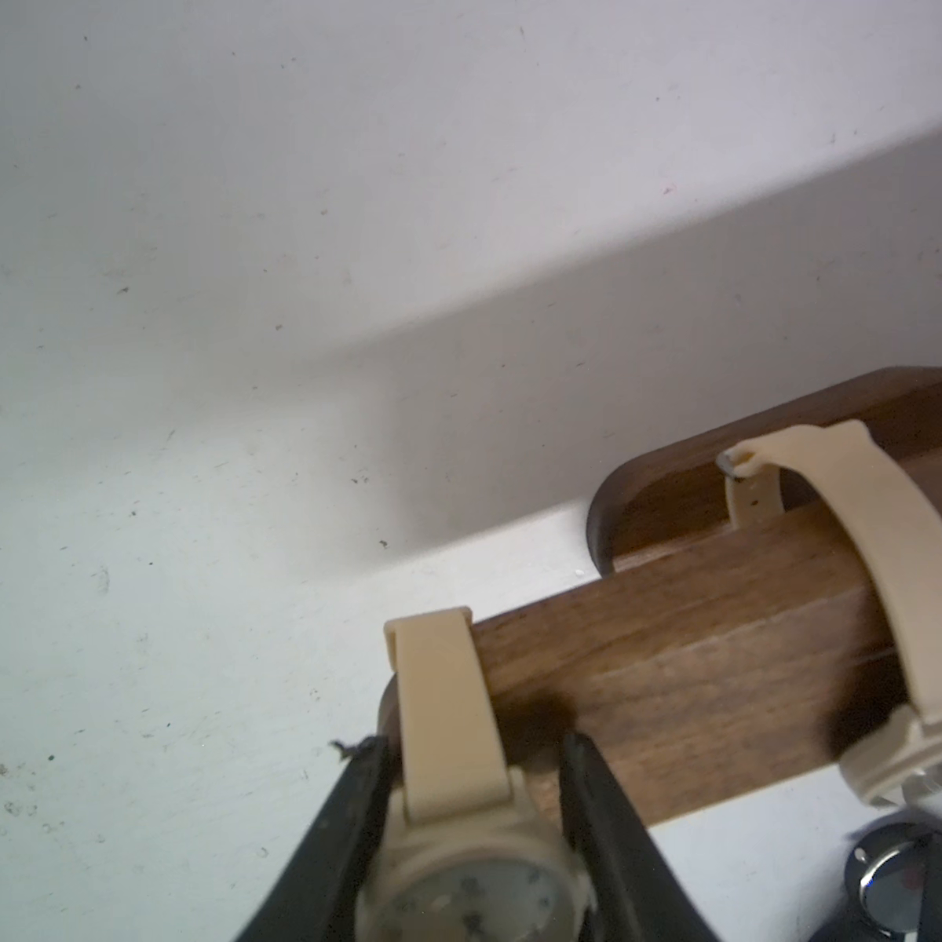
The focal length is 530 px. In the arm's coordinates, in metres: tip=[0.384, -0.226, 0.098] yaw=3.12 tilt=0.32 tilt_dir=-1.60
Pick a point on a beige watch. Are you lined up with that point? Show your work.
Beige watch: pixel (476, 871)
Going straight down, the gripper lands at: (481, 763)
Offset right in the picture ≈ -0.001 m
Offset up in the picture ≈ 0.006 m (as if seen from straight overhead; perspective puts the point's pixel below the landing spot)
Picture right, in the arm's axes = (cos(yaw), sin(yaw)) = (cos(3.12), sin(3.12)) = (-1.000, 0.022)
Picture up, in the arm's axes = (-sin(yaw), cos(yaw)) = (-0.022, -1.000)
Move = offset right × picture right + offset up × picture up = -0.001 × (-1.000, 0.022) + 0.006 × (-0.022, -1.000) = (0.001, -0.006) m
Target = tip + move = (0.384, -0.226) + (0.001, -0.006) = (0.385, -0.232) m
Length of the move = √(0.001² + (-0.006)²) = 0.006 m
Lined up (within 0.02 m)? 0.006 < 0.02, so yes
